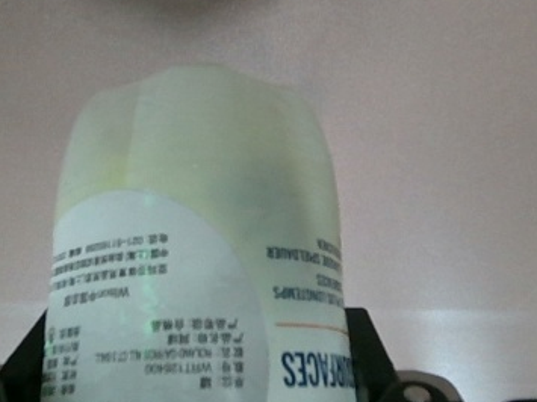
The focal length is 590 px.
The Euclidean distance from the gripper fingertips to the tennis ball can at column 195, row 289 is 58mm.
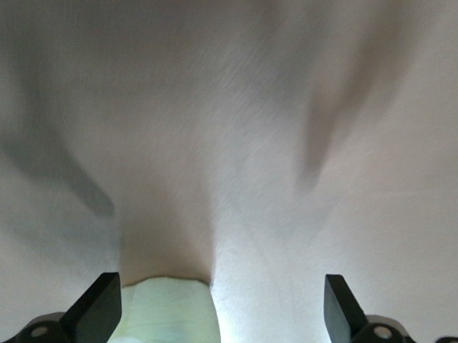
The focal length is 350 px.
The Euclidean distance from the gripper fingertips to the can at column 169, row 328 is 49mm.
